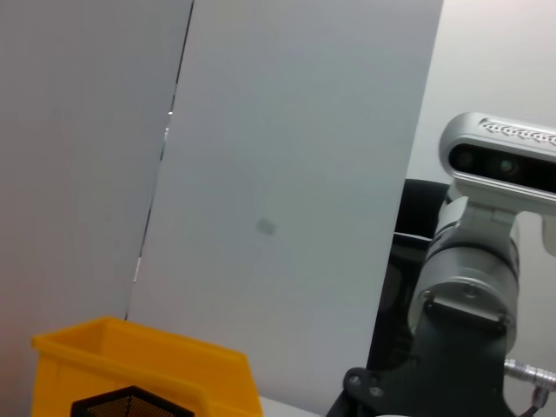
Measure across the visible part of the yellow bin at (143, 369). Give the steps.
Actual span ≈ 21.9 cm
Edges: (37, 367), (249, 367)
Span in pixels = 249 - 37 = 212 px
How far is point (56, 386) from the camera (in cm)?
51.4
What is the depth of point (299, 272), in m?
0.848
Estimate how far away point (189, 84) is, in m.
0.875
